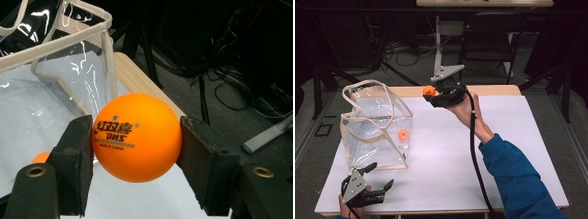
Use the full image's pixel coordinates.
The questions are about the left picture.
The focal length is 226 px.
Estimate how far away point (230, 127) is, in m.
1.39
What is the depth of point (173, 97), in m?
1.49
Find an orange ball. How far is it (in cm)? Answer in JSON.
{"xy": [137, 137], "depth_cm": 8.4}
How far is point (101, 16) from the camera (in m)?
0.36
